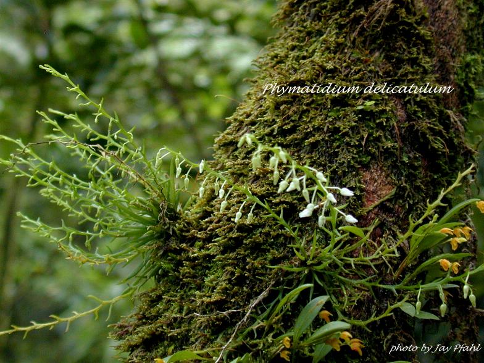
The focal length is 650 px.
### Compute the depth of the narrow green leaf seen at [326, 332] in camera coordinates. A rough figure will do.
I'd say 8 in.

